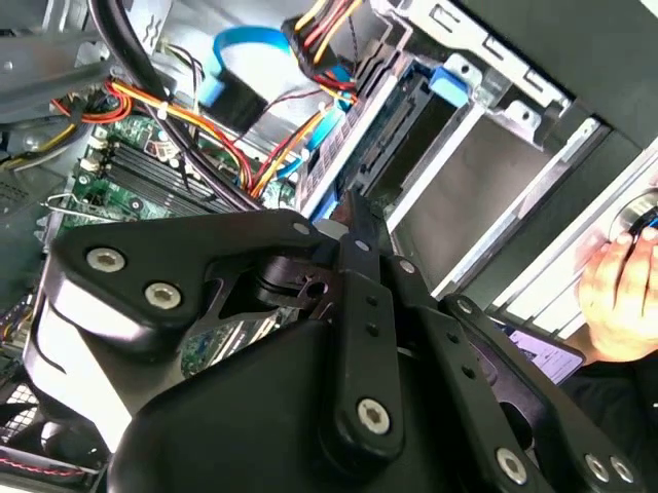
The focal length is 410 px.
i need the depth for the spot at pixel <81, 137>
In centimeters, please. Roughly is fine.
31 centimeters.
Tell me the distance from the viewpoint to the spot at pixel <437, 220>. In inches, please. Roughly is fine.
12 inches.
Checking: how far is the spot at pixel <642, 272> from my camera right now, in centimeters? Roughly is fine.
36 centimeters.
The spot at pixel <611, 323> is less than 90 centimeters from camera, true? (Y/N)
Y.
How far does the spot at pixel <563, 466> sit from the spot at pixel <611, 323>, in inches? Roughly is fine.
16 inches.
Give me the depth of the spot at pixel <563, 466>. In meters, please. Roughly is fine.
0.08 meters.
